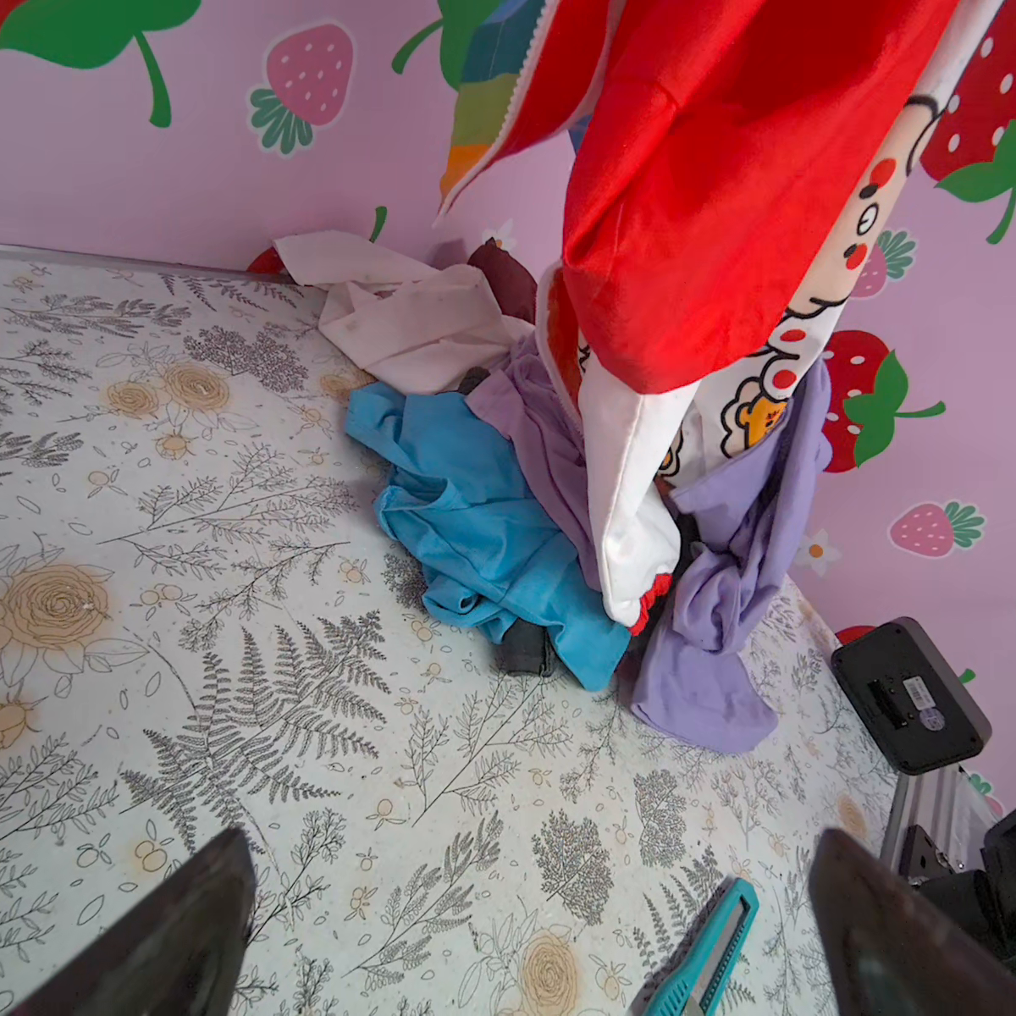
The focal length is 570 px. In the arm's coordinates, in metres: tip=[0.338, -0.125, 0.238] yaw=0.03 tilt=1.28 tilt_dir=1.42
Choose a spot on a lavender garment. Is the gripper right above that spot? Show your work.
Lavender garment: pixel (748, 502)
Where the gripper would land: (253, 1015)
Gap right in the picture ≈ 0.226 m
Gap up in the picture ≈ 0.266 m
Picture right, in the arm's axes = (cos(yaw), sin(yaw)) = (cos(0.03), sin(0.03)) = (1.000, 0.030)
Picture up, in the arm's axes = (-sin(yaw), cos(yaw)) = (-0.030, 1.000)
Move = gap right × picture right + gap up × picture up = 0.226 × (1.000, 0.030) + 0.266 × (-0.030, 1.000) = (0.218, 0.273) m
Target = tip + move = (0.338, -0.125) + (0.218, 0.273) = (0.556, 0.148) m
Length of the move = √(0.218² + 0.273²) = 0.349 m
Lined up (within 0.02 m)? 0.349 ≥ 0.02, so no
